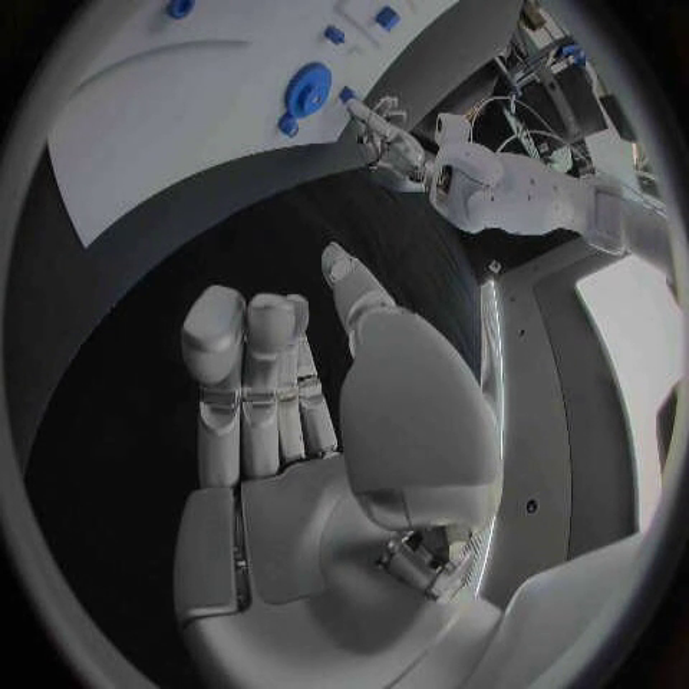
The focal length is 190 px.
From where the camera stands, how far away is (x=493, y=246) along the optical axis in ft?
7.18

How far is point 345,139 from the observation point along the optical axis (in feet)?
1.05

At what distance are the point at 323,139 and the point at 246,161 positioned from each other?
15.4 cm

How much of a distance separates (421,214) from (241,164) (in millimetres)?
1855

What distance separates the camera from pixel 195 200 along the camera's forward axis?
0.17m

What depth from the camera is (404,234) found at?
1.32 m

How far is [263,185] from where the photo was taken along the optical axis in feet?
0.86

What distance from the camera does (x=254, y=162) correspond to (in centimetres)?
20.2

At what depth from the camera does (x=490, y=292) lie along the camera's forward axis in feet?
7.45

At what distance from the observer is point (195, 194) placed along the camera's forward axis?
0.16 m

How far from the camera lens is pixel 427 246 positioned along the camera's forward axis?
1520mm

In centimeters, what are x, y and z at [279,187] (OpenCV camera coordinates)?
(-11.2, -23.5, 30.5)

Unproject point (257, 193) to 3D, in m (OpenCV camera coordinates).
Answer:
(-0.135, -0.201, 0.266)

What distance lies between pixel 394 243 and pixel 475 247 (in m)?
2.02

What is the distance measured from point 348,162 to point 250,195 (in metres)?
0.32

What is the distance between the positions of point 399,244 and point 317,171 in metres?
1.04

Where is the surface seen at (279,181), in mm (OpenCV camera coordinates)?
(-107, -232, 288)
